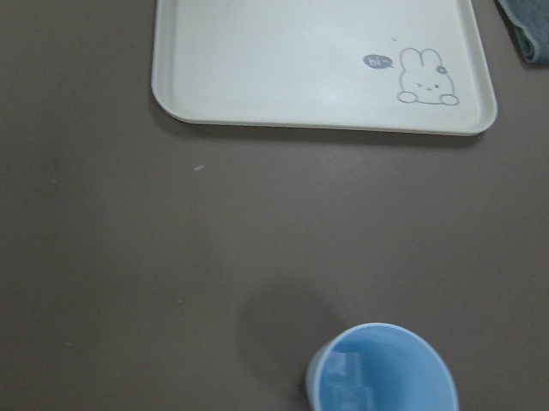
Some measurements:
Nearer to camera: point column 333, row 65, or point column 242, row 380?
Point column 242, row 380.
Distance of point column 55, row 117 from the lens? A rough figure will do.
32 cm.
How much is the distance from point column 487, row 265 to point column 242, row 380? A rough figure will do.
22 cm.
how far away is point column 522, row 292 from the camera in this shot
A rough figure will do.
32 cm.
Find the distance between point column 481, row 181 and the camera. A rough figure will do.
35 cm.
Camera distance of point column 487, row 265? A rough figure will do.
33 cm.
